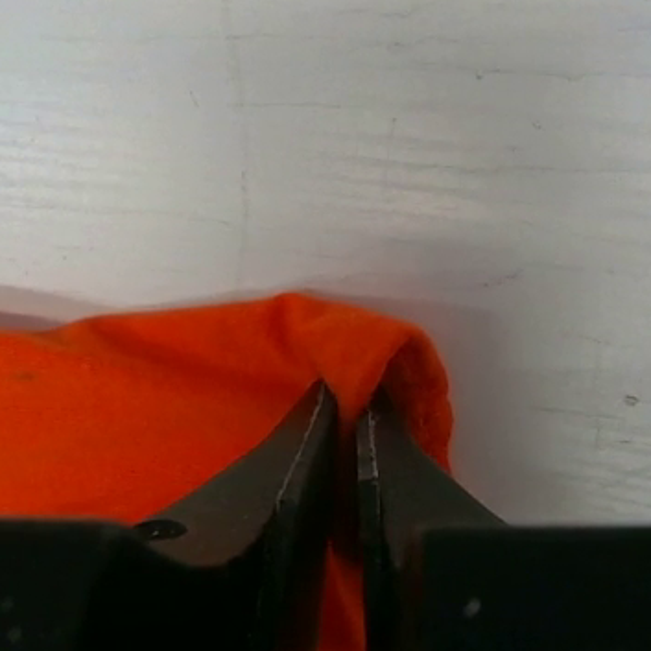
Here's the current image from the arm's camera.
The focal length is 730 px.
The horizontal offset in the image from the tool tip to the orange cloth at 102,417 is 2.1 inches left.
